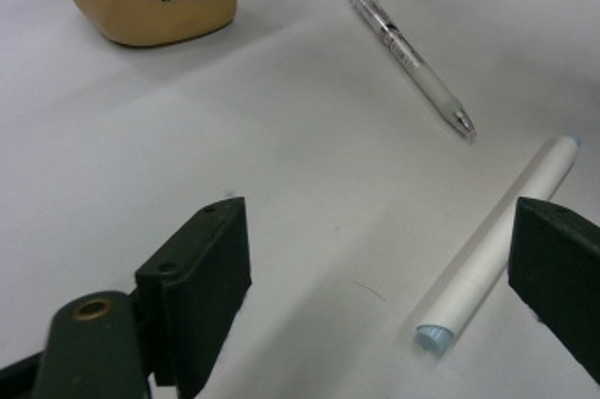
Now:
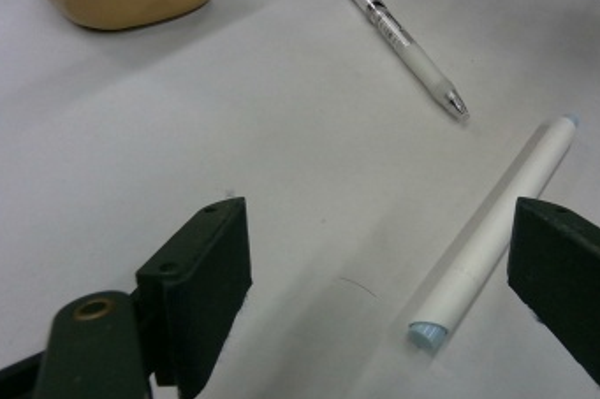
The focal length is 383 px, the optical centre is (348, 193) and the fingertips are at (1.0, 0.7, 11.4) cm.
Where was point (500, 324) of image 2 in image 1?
[504, 329]
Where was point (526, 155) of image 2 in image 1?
[531, 171]
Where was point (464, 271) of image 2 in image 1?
[470, 279]
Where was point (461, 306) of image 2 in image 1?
[467, 312]
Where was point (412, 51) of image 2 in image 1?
[423, 72]
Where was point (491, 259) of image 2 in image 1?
[496, 268]
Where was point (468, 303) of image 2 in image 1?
[474, 308]
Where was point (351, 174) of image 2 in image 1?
[362, 185]
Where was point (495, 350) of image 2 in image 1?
[498, 354]
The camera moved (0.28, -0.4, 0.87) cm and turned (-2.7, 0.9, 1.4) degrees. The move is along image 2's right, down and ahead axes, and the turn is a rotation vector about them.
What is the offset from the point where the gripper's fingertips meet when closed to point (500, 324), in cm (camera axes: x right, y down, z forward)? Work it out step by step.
In image 1: (504, 329)
Lens distortion: small
Without the rotation = (504, 329) rotated by (2.7, -0.9, -1.4) degrees = (498, 305)
Shift in y = 305 - 324 = -19 px
Pixels from centre = 305 - 193 = 112 px
Depth = (focal length · move down - pixels from centre · move ahead) / shift = (383 · (-0.4) - 112 · 0.87) / (-19) = (-153.2 - 97.44) / (-19) = -250.64 / (-19) = 13.2 cm
Right of the camera = (x - centre x) · depth / focal length = (500 - 348) · 13.2 / 383 = 5.2 cm
Down from the camera = (y - centre y) · depth / focal length = (324 - 193) · 13.2 / 383 = 4.5 cm
Offset = (right, down, depth) - fingertips = (5.2, 4.5, 13.2) - (1.0, 0.7, 11.4) = (4.2, 3.8, 1.8) cm
Between the fingers? no
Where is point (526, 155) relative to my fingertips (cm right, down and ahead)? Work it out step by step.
In image 1: (531, 171)
Lens distortion: small
Without the rotation = (531, 171) rotated by (2.7, -0.9, -1.4) degrees = (524, 149)
Shift in y = 149 - 155 = -6 px, too small to triangulate
Estimated depth ≈ 19.2 cm
Right of the camera = (x - centre x) · depth / focal length = (526 - 348) · 19.2 / 383 = 8.9 cm
Down from the camera = (y - centre y) · depth / focal length = (155 - 193) · 19.2 / 383 = -1.9 cm
Offset = (right, down, depth) - fingertips = (8.9, -1.9, 19.2) - (1.0, 0.7, 11.4) = (7.9, -2.6, 7.8) cm
Between the fingers? no
